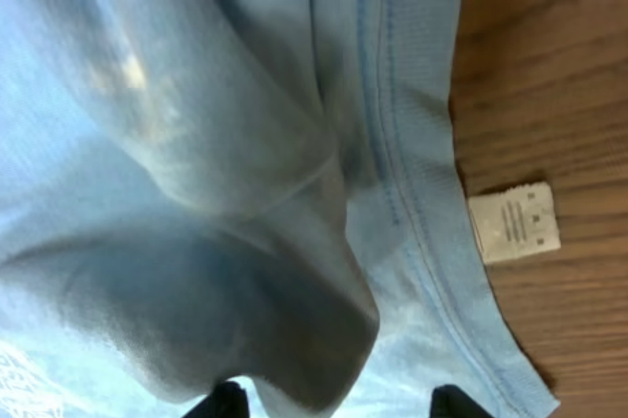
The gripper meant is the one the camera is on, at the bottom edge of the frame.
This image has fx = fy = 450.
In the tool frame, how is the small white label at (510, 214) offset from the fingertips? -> right: 2.1 inches / up: 0.9 inches / forward: 2.3 inches
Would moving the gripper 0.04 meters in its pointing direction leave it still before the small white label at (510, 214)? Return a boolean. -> true
